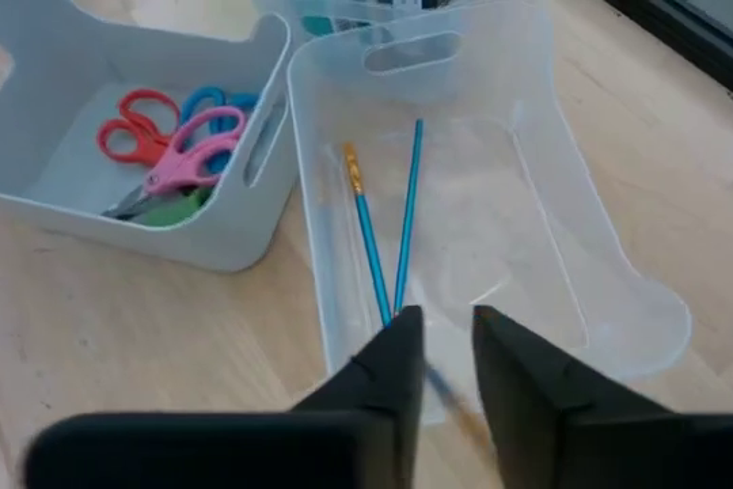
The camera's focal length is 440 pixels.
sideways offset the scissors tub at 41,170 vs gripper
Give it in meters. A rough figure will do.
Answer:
left by 0.26 m
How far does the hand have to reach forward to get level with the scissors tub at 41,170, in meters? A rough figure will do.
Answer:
approximately 0.20 m
